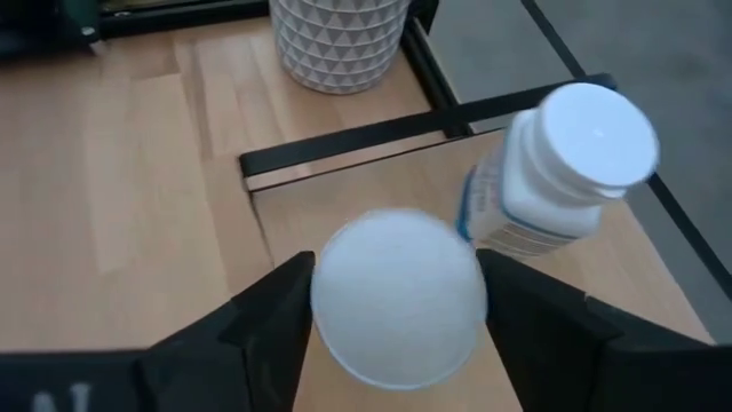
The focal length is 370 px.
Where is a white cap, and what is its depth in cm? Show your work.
Pixel: (397, 291)
Edge pixels: (399, 210), (399, 389)
Apparent span = 389 - 210 = 179 px
Real span ≈ 4.3 cm
Depth = focal length * real span / apparent span = 370 * 4.3 / 179 = 8.9 cm
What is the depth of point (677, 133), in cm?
165.7
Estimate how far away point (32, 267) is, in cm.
28.9
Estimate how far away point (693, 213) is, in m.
1.495
